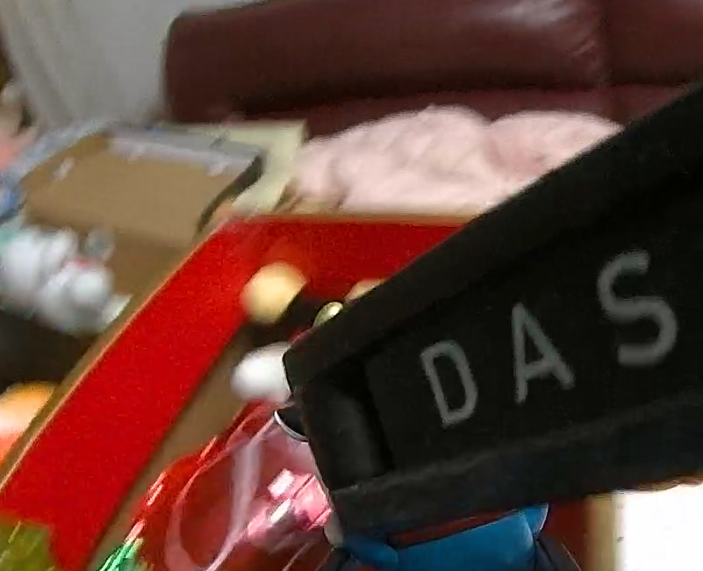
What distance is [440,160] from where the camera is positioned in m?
1.028

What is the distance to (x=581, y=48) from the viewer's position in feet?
3.608

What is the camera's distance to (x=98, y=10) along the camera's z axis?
1.484 meters

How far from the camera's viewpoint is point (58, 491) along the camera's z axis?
0.308m

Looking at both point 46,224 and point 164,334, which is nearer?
point 164,334

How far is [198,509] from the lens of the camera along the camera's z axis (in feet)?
0.921

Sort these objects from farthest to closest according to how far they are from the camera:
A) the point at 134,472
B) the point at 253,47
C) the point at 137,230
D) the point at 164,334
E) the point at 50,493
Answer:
the point at 253,47
the point at 137,230
the point at 164,334
the point at 134,472
the point at 50,493

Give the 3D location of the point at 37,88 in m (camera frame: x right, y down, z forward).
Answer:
(-0.762, -0.501, 1.408)

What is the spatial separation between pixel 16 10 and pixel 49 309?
0.945 metres

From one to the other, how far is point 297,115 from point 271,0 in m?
0.283

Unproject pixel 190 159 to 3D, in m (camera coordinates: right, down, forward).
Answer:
(-0.262, -0.209, 1.027)

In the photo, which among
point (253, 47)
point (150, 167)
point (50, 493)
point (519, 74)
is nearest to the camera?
point (50, 493)

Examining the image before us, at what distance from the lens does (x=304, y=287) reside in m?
0.484

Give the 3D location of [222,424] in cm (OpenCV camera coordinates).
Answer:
(-8.6, 8.9, 41.9)

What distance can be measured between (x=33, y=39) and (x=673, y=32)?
4.529 feet

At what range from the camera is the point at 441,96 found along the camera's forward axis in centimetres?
118.9

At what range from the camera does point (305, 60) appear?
126.3 centimetres

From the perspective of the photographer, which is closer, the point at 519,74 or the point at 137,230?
the point at 137,230

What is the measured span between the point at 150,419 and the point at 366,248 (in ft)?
0.605

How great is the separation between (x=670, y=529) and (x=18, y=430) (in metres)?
0.637

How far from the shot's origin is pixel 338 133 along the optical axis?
118.5cm

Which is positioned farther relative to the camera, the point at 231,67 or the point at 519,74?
the point at 231,67

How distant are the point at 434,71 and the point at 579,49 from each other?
0.886 ft
